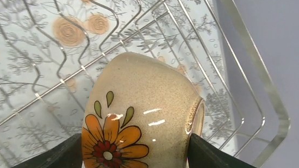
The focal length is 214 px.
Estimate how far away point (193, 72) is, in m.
0.348
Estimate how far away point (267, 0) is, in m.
0.315
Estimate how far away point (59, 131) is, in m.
0.272
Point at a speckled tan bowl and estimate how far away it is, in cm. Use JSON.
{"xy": [148, 114], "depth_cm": 12.8}
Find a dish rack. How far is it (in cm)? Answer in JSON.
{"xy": [29, 81], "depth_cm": 25.8}
